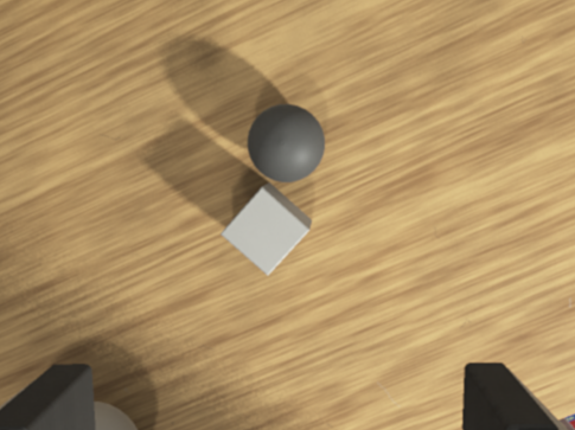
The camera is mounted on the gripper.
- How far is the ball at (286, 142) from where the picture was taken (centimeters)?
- Approximately 23.3 centimeters
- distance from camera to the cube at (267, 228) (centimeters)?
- Approximately 24.7 centimeters
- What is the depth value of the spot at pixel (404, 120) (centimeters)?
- Approximately 26.4 centimeters
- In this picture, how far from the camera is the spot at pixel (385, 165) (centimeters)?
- Approximately 26.9 centimeters
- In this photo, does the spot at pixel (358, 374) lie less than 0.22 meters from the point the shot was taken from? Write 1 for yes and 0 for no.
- 0
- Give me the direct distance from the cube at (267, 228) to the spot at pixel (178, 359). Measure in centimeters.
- Approximately 10.7 centimeters
